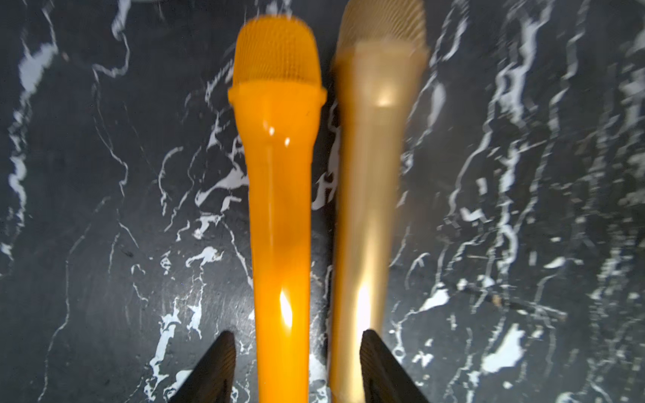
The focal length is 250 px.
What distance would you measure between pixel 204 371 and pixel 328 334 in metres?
0.118

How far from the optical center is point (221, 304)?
6.23 inches

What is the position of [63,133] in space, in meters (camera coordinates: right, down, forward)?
(-0.149, -0.036, 0.131)

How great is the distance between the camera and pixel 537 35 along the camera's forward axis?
0.190m

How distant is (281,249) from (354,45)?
10.1 centimetres

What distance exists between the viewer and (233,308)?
16.0 cm

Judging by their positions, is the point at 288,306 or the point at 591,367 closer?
the point at 288,306

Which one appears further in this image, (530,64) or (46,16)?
(530,64)

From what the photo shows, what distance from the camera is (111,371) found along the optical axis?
5.79 inches

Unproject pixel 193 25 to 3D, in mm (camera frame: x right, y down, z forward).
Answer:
(-76, -97, 141)

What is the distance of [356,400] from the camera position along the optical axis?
0.152 meters

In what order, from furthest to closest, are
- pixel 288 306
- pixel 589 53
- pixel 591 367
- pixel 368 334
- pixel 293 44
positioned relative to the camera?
pixel 591 367 > pixel 589 53 > pixel 288 306 > pixel 293 44 > pixel 368 334

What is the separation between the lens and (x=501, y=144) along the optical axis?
0.191m

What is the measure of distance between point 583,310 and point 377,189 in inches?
8.42

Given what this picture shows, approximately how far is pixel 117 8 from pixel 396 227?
0.210m

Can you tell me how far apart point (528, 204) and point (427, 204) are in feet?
0.263

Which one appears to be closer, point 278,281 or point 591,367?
point 278,281

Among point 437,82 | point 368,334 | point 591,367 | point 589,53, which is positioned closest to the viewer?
point 368,334

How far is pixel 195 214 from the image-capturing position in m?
0.150

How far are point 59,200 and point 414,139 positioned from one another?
22.2 cm

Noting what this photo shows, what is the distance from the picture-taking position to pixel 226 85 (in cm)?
14.8

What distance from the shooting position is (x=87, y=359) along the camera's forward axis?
143 mm

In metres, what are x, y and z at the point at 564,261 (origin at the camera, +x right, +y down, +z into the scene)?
(0.184, 0.043, 0.212)
